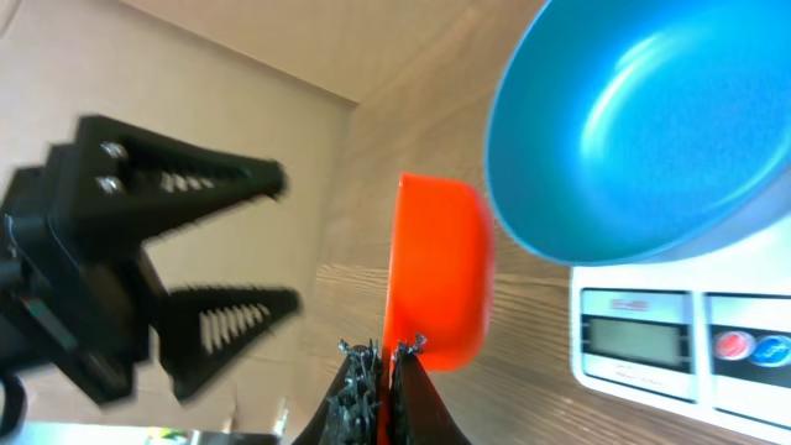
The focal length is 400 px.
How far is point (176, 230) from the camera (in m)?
0.14
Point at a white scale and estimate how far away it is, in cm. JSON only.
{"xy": [682, 322], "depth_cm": 20.7}
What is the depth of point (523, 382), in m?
0.31
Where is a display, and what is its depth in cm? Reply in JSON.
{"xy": [635, 340], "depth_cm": 22.7}
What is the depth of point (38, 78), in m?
0.65
